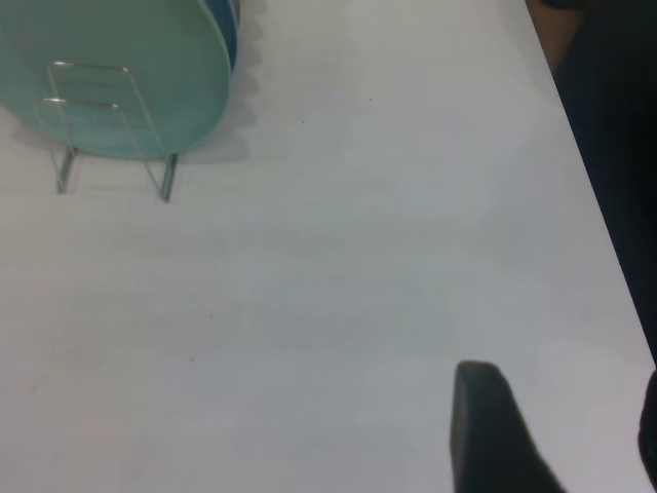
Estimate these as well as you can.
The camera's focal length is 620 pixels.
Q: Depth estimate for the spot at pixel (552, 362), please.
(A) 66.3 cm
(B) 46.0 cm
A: (B)
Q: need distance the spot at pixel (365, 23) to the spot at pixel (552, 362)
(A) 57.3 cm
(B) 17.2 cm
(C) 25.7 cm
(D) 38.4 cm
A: (D)
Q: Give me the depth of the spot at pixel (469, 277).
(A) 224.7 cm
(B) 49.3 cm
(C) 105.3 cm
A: (B)
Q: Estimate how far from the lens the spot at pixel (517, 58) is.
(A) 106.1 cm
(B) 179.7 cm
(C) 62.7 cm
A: (C)
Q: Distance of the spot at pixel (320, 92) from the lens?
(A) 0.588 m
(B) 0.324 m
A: (A)
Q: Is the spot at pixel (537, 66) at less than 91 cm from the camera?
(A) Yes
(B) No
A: (A)
